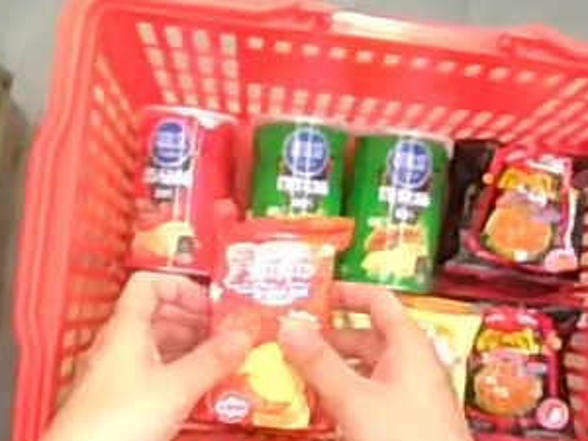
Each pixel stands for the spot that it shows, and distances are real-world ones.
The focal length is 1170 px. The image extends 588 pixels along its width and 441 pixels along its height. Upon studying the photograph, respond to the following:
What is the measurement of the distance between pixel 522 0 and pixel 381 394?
45.26 inches

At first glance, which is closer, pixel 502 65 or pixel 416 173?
pixel 502 65

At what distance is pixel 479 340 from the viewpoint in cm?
84.4

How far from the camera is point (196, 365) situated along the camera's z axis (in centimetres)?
58.7

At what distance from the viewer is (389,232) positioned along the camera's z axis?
0.813 m

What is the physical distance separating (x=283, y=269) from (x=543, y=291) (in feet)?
0.957

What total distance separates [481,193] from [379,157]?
76mm

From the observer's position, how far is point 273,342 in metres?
0.626

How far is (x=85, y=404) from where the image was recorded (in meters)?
0.554

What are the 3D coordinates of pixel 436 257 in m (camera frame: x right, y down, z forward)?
(0.104, 0.028, 0.859)

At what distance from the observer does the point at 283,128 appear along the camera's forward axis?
2.676 ft

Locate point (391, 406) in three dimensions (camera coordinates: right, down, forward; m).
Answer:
(0.048, 0.093, 0.581)

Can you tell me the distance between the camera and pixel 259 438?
0.812 m

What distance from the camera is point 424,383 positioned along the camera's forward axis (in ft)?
1.918

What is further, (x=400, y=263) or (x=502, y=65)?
(x=400, y=263)

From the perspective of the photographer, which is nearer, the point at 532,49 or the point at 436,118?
the point at 532,49

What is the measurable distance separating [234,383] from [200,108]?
274 millimetres

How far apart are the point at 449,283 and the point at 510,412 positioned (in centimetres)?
10.2

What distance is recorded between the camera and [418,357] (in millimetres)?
594

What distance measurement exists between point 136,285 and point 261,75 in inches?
7.73

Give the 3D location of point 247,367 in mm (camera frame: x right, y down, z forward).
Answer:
(-25, 79, 625)
